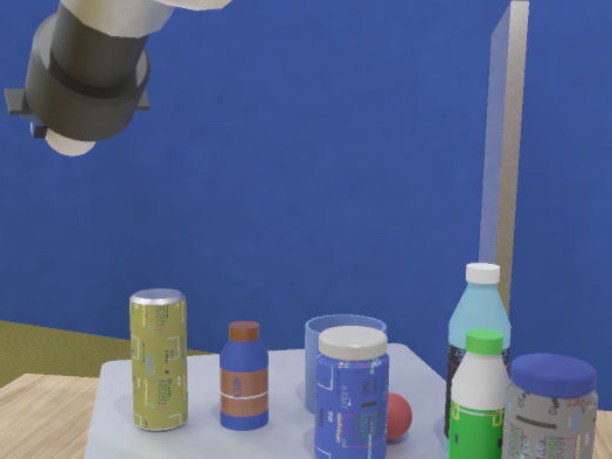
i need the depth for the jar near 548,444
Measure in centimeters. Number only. 50.5
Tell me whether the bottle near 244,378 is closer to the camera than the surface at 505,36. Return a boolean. True
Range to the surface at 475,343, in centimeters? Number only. 56.1
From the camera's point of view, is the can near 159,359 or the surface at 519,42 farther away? surface at 519,42
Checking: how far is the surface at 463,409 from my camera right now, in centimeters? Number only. 56.4
